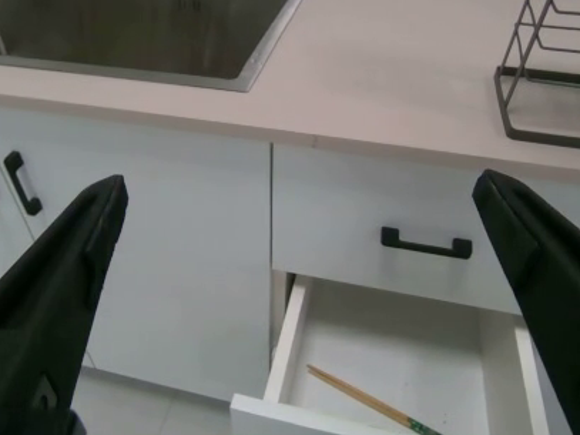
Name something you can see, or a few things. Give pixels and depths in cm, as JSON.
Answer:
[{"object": "wooden chopstick", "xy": [371, 404], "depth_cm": 70.1}, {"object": "pulled-out drawer", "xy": [388, 381], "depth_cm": 72.9}]

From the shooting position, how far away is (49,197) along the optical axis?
648mm

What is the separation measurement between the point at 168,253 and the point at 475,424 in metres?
0.506

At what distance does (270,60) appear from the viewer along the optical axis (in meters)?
0.613

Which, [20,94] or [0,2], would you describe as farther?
[0,2]

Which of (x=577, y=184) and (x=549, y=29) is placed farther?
(x=549, y=29)

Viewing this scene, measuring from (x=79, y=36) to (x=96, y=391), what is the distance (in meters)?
0.757

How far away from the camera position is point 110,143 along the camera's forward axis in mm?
558

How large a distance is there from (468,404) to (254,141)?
50.9 centimetres

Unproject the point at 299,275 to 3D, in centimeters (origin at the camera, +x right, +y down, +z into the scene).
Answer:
(1.3, 8.5, 68.8)

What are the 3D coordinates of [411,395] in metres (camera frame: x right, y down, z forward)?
(0.181, 0.268, 0.716)

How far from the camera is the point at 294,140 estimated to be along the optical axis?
488 millimetres

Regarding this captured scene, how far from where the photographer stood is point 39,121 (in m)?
0.559

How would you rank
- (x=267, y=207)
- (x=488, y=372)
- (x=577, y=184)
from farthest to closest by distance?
(x=488, y=372) → (x=267, y=207) → (x=577, y=184)

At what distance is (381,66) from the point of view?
611 mm

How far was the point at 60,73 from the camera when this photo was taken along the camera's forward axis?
0.570 metres

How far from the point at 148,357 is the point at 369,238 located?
0.529 meters

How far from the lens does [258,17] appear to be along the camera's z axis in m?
0.847
